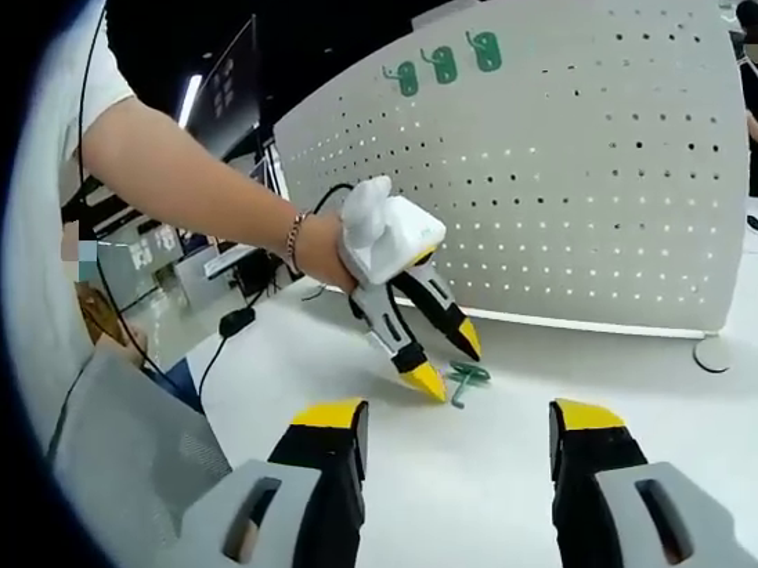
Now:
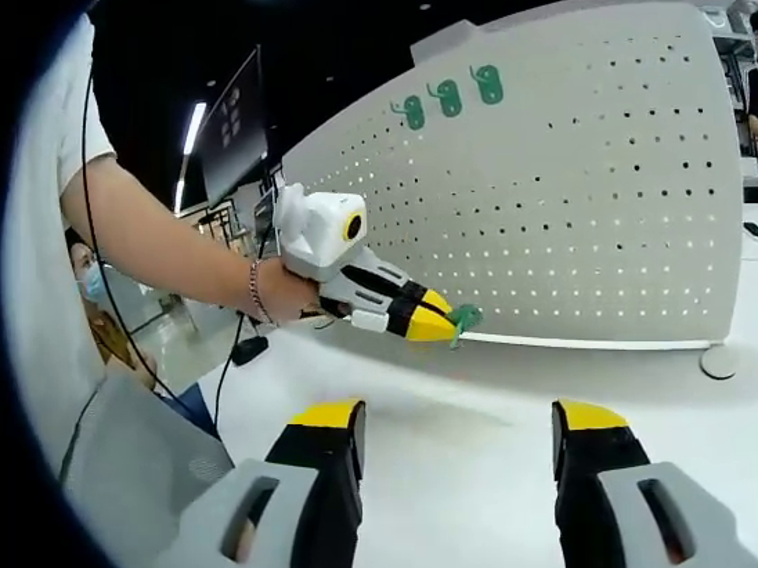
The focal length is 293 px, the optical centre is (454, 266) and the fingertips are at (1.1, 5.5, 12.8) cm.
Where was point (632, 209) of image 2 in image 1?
[632, 188]
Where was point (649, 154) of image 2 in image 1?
[653, 131]
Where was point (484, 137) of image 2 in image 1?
[480, 105]
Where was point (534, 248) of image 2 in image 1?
[527, 222]
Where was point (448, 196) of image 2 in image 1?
[440, 165]
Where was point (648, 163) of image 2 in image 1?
[651, 141]
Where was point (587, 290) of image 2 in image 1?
[581, 269]
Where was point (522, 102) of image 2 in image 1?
[520, 72]
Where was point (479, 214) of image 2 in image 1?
[471, 185]
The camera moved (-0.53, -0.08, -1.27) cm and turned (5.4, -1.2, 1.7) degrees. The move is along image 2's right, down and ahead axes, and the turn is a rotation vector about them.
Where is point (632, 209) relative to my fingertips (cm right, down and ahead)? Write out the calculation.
Same point in image 1: (632, 188)
Lens distortion: too large to triangulate
Depth by eye ~ 24.2 cm
Right of the camera ~ 17.3 cm
Down from the camera ~ -5.5 cm
Offset = (right, down, depth) - fingertips = (17.3, -5.5, 24.2) - (1.1, 5.5, 12.8) = (16.2, -11.0, 11.4) cm
Between the fingers? no
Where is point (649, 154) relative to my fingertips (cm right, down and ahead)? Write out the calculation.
Same point in image 1: (653, 131)
Lens distortion: too large to triangulate
Depth by eye ~ 21.3 cm
Right of the camera ~ 18.1 cm
Down from the camera ~ -10.5 cm
Offset = (right, down, depth) - fingertips = (18.1, -10.5, 21.3) - (1.1, 5.5, 12.8) = (17.0, -16.0, 8.5) cm
Between the fingers? no
